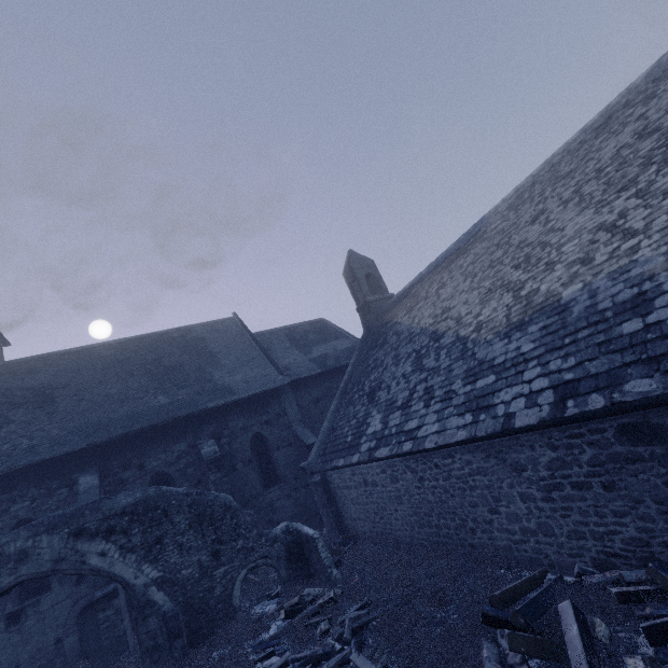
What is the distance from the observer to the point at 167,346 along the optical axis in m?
19.5

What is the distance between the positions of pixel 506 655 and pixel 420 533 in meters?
4.99

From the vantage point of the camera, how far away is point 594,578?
5430 millimetres

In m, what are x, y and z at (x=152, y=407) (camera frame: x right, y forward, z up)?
(-8.17, 15.45, -3.33)

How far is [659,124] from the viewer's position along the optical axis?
7328 mm

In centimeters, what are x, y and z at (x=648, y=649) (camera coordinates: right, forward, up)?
(391, 432, -393)

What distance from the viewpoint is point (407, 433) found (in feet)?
31.3

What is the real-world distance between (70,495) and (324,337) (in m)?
14.8

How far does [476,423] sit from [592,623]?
330cm

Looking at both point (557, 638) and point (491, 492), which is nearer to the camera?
point (557, 638)

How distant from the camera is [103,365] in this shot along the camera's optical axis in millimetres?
17560

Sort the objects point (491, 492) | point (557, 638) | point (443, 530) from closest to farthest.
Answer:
point (557, 638) < point (491, 492) < point (443, 530)

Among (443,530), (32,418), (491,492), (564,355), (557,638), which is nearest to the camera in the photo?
(557,638)

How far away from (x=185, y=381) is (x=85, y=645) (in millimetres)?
9864

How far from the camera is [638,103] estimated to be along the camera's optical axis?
8.49 m

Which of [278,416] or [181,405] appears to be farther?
[278,416]

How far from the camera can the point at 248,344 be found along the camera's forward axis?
67.1 ft

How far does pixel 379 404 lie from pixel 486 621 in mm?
7253

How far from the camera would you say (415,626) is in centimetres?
619

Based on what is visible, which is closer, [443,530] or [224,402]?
[443,530]

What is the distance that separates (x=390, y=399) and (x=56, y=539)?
10.1m

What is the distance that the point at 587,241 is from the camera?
23.6 ft

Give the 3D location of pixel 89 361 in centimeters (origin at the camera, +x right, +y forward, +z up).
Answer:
(-1262, 1773, -144)
